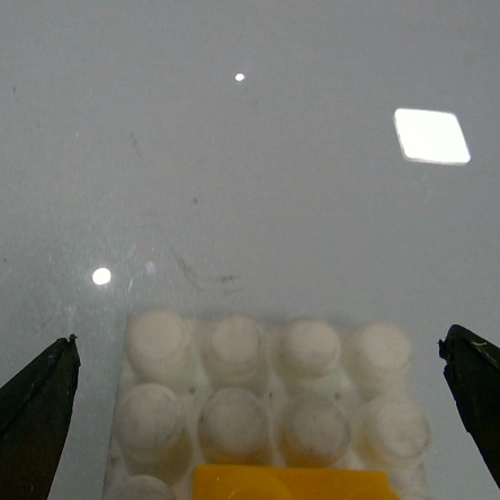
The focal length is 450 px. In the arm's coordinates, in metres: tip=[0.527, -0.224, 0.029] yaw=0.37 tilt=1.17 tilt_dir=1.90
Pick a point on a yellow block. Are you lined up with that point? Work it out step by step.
Yellow block: pixel (216, 482)
Going straight down, the gripper lands at: (206, 415)
Gap right in the image ≈ 0.000 m
Gap up in the image ≈ -0.025 m
Image right, in the arm's axes = (cos(yaw), sin(yaw)) = (cos(0.37), sin(0.37)) = (0.932, 0.362)
Image up, in the arm's axes = (-sin(yaw), cos(yaw)) = (-0.362, 0.932)
Move = gap right × image right + gap up × image up = 0.000 × (0.932, 0.362) + (-0.025) × (-0.362, 0.932) = (0.009, -0.023) m
New position = tip + move = (0.527, -0.224) + (0.009, -0.023) = (0.536, -0.247) m
Distance to move = √(0.009² + (-0.023)²) = 0.025 m
Lined up (within 0.02 m)? 0.025 ≥ 0.02, so no
